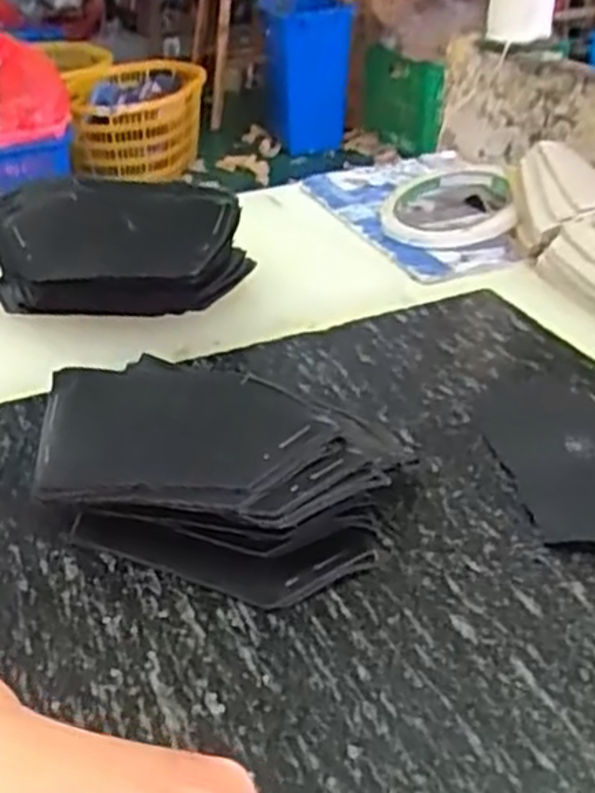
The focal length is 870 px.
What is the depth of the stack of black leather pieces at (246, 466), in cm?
35.5
